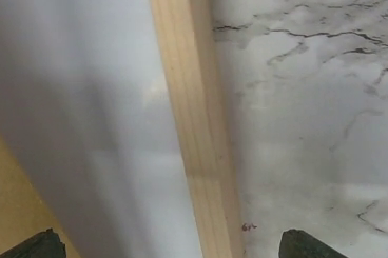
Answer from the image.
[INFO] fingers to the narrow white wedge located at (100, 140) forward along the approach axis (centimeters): 6.7
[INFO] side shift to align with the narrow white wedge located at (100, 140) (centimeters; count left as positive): +3.6
